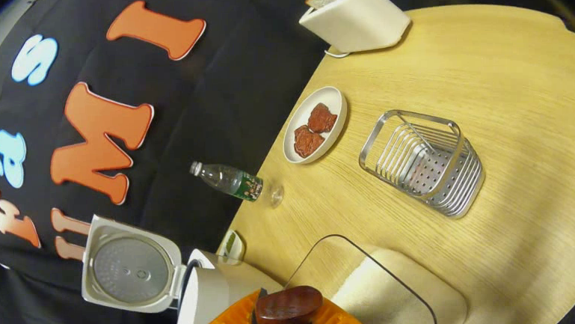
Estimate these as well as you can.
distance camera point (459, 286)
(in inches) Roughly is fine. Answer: about 6 inches
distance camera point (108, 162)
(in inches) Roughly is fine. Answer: about 23 inches
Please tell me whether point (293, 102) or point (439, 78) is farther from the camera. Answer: point (293, 102)
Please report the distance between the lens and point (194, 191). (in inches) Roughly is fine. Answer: about 29 inches
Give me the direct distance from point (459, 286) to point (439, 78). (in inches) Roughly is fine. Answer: about 13 inches
